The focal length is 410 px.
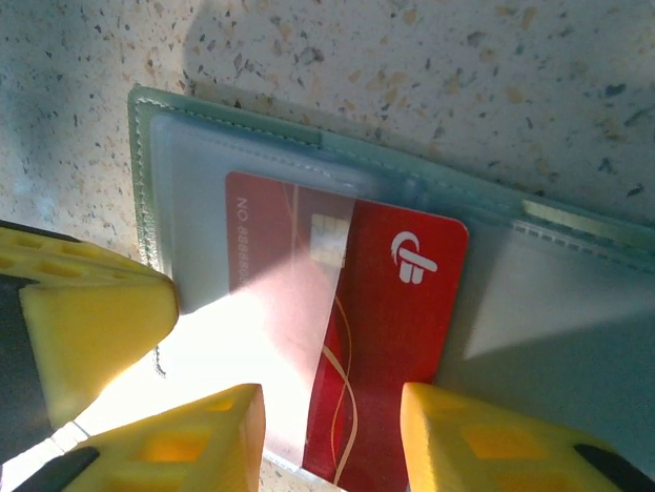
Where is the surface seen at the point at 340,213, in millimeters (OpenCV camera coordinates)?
(3, -6, 84)

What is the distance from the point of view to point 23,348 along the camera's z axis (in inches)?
3.37

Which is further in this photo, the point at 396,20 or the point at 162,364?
the point at 162,364

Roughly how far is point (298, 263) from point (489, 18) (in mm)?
59

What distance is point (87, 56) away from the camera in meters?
0.127

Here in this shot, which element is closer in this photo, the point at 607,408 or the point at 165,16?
the point at 607,408

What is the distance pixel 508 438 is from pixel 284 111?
0.081 metres

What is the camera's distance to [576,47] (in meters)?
0.064

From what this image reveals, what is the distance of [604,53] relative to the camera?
63 mm

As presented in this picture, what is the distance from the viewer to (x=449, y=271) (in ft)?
0.258

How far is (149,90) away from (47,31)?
2.02 inches

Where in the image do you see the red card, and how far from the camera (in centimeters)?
[398,311], 8.6 centimeters

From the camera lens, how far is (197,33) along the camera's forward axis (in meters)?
0.102

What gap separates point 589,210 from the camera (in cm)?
7.1

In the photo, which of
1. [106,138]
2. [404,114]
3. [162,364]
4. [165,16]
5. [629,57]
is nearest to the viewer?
[629,57]

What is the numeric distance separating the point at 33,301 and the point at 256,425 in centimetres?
5.3

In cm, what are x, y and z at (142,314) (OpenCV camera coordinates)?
(-4.9, 1.8, 10.8)

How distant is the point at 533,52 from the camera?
6.7cm
